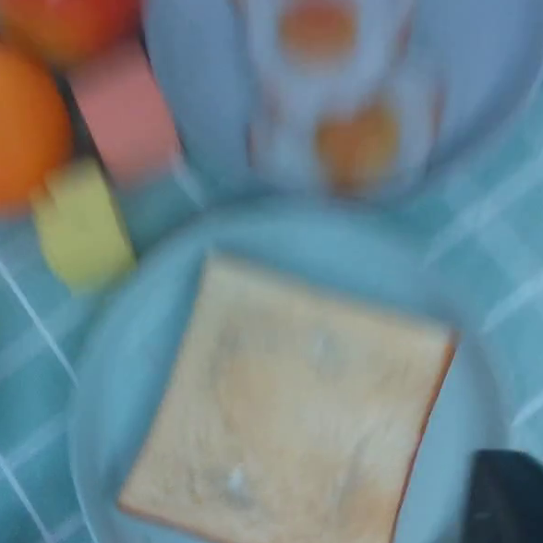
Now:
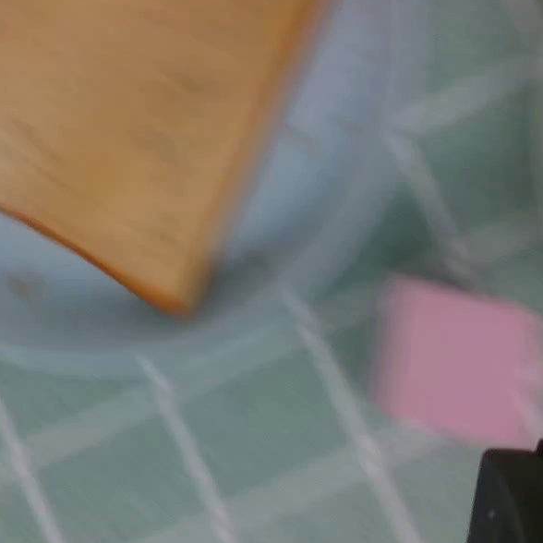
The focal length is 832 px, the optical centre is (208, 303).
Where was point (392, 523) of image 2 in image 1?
out of view
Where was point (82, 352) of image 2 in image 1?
out of view
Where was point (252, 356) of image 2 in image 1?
out of view
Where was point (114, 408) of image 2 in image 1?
out of view
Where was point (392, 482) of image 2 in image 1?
out of view
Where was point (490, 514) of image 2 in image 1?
on the gripper
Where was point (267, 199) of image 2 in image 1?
out of view
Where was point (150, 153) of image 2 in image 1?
out of view
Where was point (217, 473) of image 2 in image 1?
out of view
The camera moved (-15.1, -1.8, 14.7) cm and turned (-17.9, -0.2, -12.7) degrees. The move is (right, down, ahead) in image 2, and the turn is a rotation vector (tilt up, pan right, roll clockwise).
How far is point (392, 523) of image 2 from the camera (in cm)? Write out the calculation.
Same point in image 1: out of view, so can't triangulate
Depth by eye ≈ 23.8 cm
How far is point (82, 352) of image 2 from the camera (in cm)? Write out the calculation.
Same point in image 1: out of view, so can't triangulate
Depth by eye ≈ 23.1 cm
